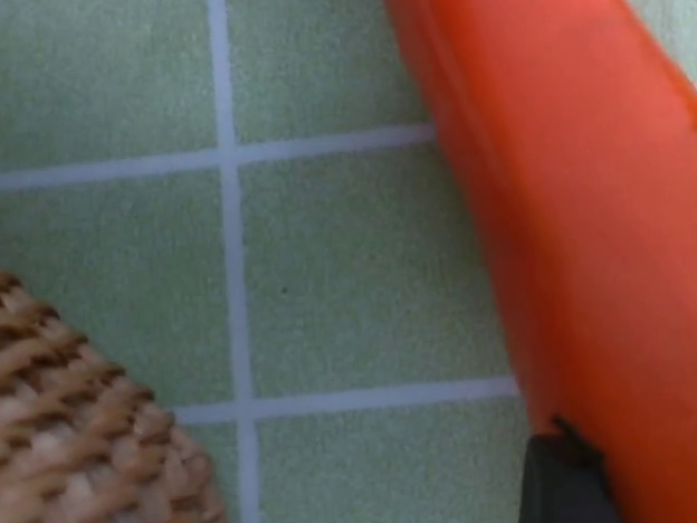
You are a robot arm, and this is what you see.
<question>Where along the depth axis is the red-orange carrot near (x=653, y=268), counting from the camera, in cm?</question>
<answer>10.0</answer>
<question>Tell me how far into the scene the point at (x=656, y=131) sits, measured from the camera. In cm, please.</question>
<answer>10.3</answer>
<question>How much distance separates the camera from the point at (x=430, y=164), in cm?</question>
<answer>15.0</answer>
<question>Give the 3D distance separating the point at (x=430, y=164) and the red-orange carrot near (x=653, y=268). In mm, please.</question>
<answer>56</answer>
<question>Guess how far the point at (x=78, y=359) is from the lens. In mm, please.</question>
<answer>137</answer>
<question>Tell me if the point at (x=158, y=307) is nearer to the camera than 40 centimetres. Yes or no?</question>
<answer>yes</answer>
